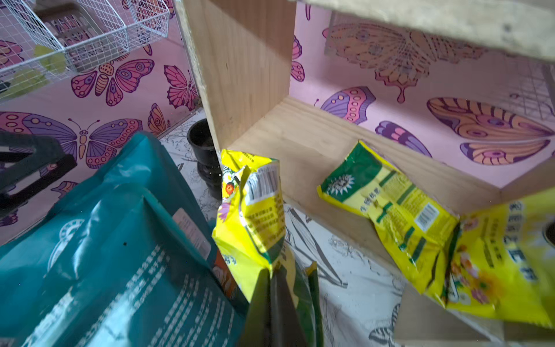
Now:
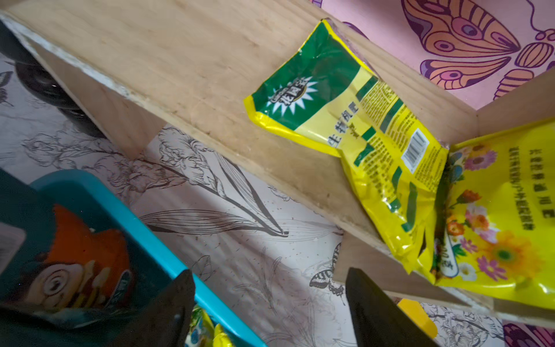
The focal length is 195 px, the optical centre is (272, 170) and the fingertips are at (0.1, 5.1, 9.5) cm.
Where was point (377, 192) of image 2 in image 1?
[391, 238]
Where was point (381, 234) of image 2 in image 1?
[398, 265]
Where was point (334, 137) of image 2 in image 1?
[363, 207]
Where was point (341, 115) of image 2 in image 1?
[368, 195]
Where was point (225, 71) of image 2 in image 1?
[305, 171]
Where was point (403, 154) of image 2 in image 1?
[415, 219]
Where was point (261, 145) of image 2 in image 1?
[325, 210]
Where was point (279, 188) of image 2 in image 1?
[335, 236]
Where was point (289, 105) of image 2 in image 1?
[339, 190]
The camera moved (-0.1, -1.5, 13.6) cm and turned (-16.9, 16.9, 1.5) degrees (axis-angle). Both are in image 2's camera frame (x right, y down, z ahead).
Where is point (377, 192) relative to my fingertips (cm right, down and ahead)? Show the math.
In image 1: (391, 238)
Lens distortion: small
With the camera's turn undone = (391, 238) rotated by (16.9, -16.9, -1.5) degrees = (319, 172)
Disparity in x = 319 - 377 = -58 px
Pixels from centre = 319 - 272 = 47 px
Depth = (focal length * move right - pixels from centre * move ahead) / disparity = (195 * (-0.1) - 47 * 13.6) / (-58) = (-19.5 - 639.2) / (-58) = -658.7 / (-58) = 11.4 cm
Right of the camera = (x - centre x) * depth / focal length = (377 - 272) * 11.4 / 195 = 6.1 cm
Down from the camera = (y - centre y) * depth / focal length = (192 - 170) * 11.4 / 195 = 1.3 cm
Offset = (right, down, depth) - fingertips = (6.1, 1.3, 11.4) - (0.1, 5.1, 9.5) = (6.0, -3.8, 1.9) cm
Between the fingers? no
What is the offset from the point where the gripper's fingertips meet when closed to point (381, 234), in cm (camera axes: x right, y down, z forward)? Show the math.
In image 1: (398, 265)
Lens distortion: small
With the camera's turn undone = (398, 265) rotated by (16.9, -16.9, -1.5) degrees = (322, 192)
Disparity in x = 322 - 381 = -59 px
Pixels from centre = 322 - 272 = 50 px
Depth = (focal length * move right - pixels from centre * move ahead) / disparity = (195 * (-0.1) - 50 * 13.6) / (-59) = (-19.5 - 680) / (-59) = -699.5 / (-59) = 11.9 cm
Right of the camera ≈ 6.7 cm
Down from the camera ≈ 3.7 cm
Offset = (right, down, depth) - fingertips = (6.7, 3.7, 11.9) - (0.1, 5.1, 9.5) = (6.6, -1.4, 2.4) cm
Between the fingers? no
